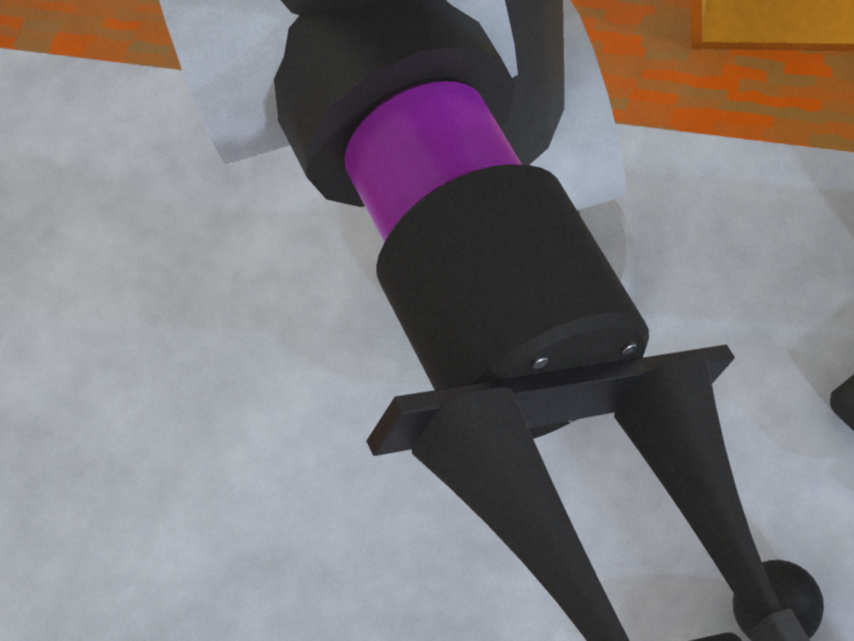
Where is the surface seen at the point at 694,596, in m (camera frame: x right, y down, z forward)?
(0.133, 0.137, 0.755)

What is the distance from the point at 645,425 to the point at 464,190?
0.090 meters

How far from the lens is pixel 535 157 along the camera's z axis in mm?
688

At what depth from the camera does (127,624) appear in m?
0.797

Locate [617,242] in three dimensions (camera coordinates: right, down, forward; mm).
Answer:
(104, -42, 823)

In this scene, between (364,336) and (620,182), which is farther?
(364,336)

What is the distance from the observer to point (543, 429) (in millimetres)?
477

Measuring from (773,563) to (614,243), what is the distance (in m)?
0.199

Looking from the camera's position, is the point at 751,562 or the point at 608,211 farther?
the point at 608,211

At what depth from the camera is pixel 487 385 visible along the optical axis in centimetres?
42.9

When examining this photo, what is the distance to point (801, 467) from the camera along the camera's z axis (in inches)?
30.66

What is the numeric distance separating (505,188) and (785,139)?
51.59 inches

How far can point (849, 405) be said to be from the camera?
30.26 inches

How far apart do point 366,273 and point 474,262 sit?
1.450 ft

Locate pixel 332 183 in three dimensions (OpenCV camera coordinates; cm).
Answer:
(-3.2, -4.6, 51.1)

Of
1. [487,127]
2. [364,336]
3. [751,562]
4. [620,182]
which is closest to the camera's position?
[751,562]

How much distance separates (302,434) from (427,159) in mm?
390

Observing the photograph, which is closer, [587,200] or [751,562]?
[751,562]

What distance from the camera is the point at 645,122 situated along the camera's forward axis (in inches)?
68.55

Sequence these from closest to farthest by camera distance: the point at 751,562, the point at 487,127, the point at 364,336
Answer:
the point at 751,562 < the point at 487,127 < the point at 364,336

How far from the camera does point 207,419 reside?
851 mm

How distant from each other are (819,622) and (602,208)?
25.3cm

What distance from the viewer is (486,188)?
0.453 metres
